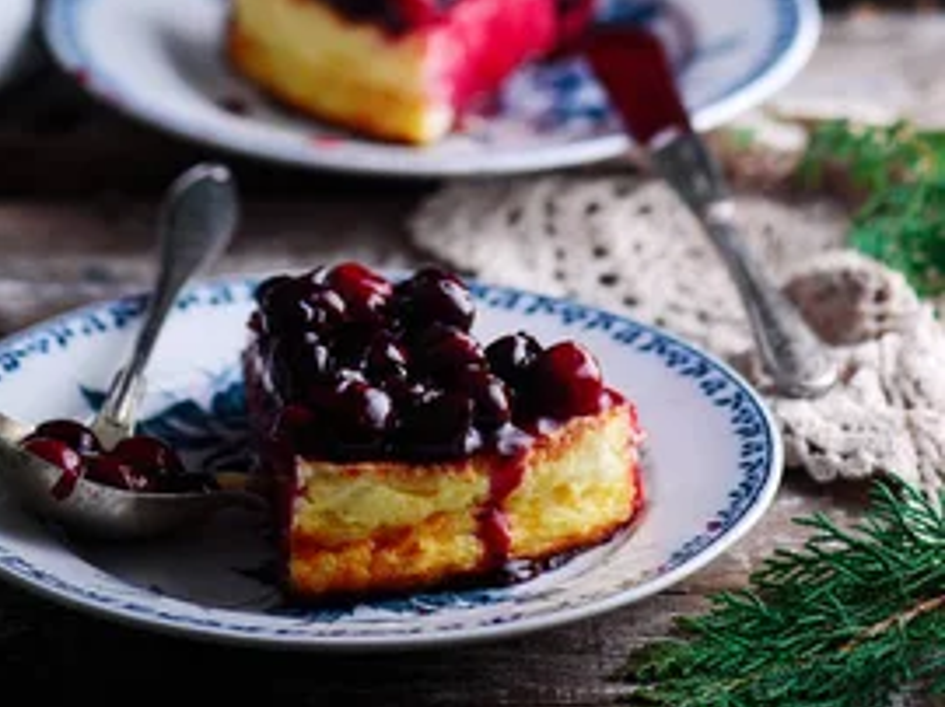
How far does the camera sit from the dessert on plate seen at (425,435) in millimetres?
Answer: 958 millimeters
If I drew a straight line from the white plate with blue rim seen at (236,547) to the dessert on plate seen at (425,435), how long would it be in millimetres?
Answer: 64 millimeters
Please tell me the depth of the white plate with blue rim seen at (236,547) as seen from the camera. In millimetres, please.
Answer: 989 millimeters
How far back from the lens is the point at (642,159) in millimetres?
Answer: 1212 millimeters
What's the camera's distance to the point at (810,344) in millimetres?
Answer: 1070 millimeters
